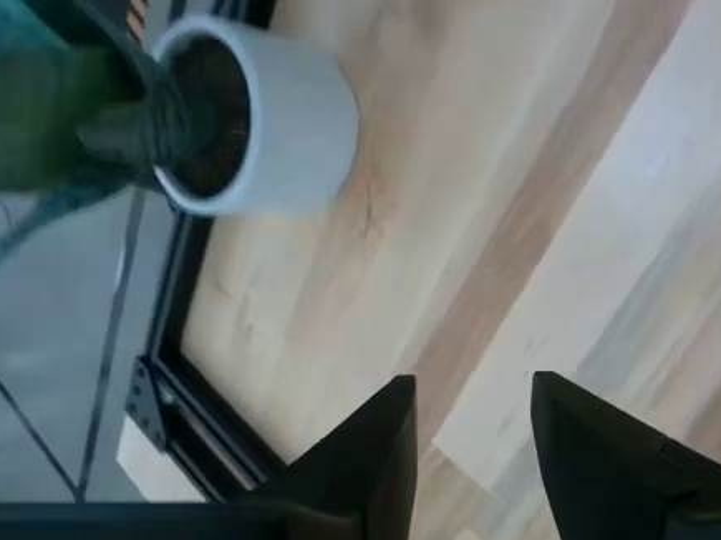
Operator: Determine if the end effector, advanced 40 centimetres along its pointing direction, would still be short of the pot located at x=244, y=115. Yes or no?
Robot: no
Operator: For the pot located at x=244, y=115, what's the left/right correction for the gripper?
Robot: left 10.1 centimetres
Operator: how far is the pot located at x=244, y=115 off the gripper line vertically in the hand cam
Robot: up 5.3 centimetres
